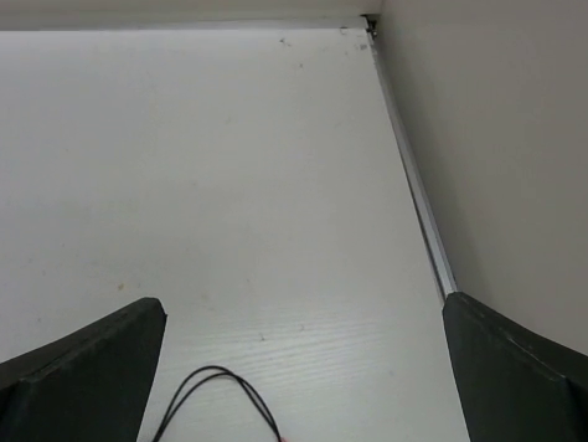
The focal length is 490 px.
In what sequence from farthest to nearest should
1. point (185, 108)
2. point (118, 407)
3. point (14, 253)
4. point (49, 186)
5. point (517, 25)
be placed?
point (185, 108) > point (49, 186) > point (14, 253) > point (517, 25) > point (118, 407)

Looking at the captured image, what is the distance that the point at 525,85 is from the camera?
406 millimetres

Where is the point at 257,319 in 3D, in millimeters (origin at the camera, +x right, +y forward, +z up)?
(-33, 450, -91)

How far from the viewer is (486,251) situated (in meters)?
0.48

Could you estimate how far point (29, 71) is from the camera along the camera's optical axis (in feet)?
1.81

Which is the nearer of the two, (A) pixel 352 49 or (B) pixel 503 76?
(B) pixel 503 76

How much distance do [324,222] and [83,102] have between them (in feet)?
0.95

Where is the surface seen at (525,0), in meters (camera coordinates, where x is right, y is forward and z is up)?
(0.191, 0.399, 0.182)

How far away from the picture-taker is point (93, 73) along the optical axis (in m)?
0.56

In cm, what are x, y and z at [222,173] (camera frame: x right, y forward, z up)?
(-7.4, 51.8, 4.9)

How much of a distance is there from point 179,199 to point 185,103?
0.398 feet

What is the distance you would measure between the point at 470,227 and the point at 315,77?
0.25 metres

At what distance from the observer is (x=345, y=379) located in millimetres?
432

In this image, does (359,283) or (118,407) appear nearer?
(118,407)

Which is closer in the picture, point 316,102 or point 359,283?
point 359,283

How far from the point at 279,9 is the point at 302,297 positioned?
1.271 feet

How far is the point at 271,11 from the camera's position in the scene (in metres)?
0.64

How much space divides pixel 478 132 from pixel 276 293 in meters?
0.25

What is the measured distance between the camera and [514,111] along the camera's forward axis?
1.388ft

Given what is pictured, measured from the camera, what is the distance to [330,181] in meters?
0.53

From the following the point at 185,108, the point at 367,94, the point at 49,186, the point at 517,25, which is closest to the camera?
the point at 517,25

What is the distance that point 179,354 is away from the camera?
0.43 metres

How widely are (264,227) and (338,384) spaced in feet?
0.55
